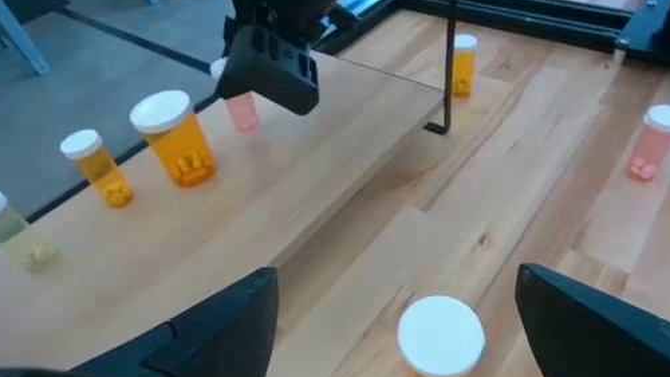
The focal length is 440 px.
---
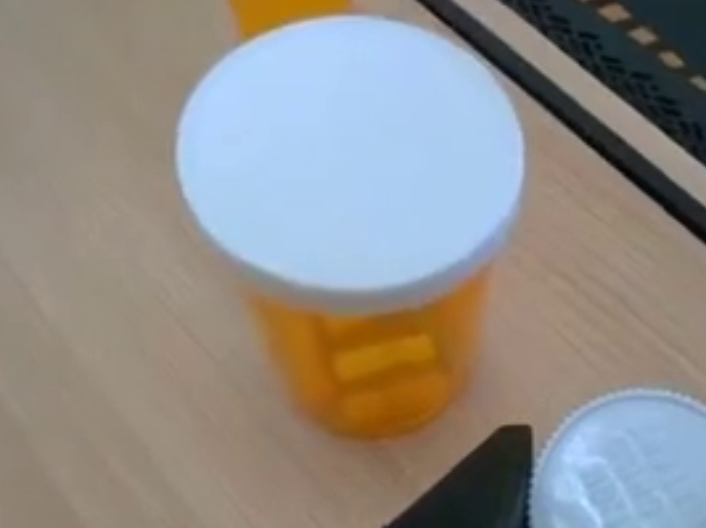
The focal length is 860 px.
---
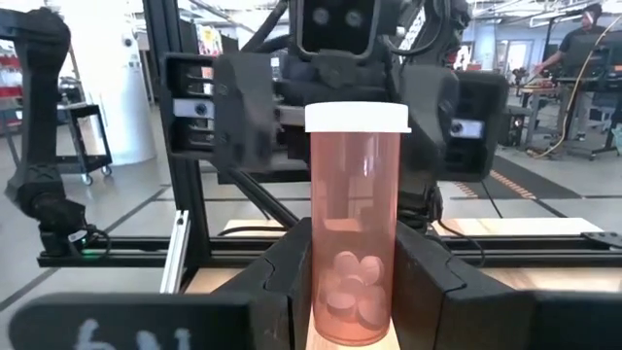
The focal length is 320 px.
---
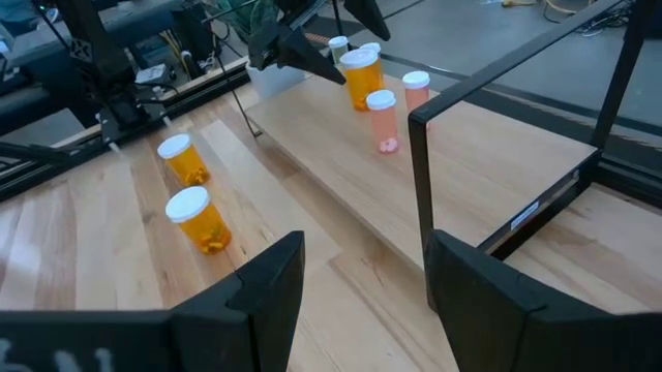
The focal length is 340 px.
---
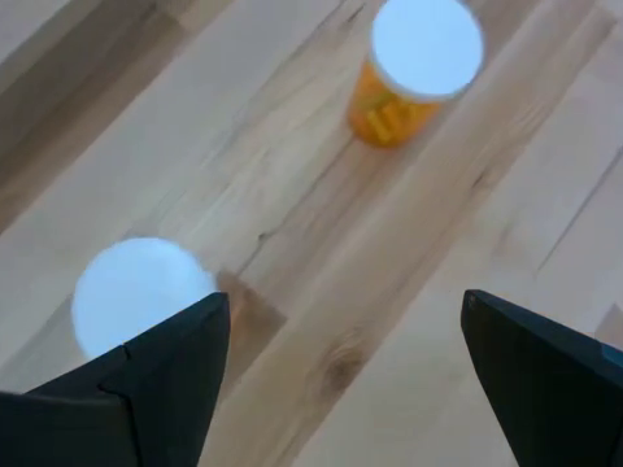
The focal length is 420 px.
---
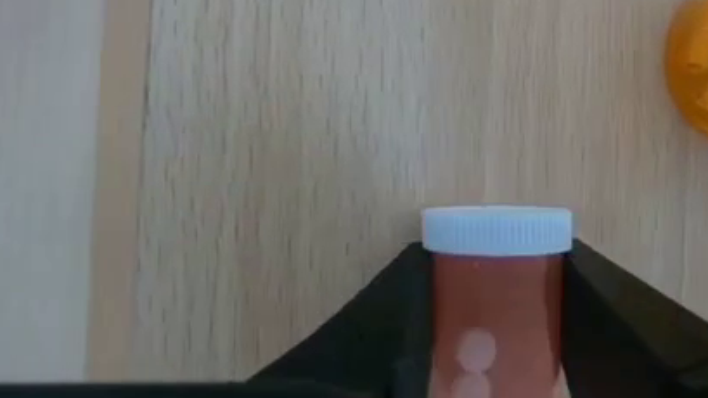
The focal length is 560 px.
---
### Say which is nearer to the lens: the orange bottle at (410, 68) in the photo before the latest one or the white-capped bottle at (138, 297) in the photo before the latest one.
The white-capped bottle is in front.

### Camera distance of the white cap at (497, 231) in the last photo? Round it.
The white cap at (497, 231) in the last photo sits about 3 inches away.

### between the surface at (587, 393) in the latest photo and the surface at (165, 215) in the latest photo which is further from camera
The surface at (165, 215) in the latest photo is farther.

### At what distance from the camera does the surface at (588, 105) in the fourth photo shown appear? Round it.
I'd say 67 inches.

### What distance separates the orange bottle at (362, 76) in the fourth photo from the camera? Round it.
16 inches, roughly.

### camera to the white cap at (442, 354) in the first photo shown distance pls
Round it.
About 8 inches from the camera.

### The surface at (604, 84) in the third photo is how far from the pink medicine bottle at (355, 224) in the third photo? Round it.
That's roughly 203 inches.

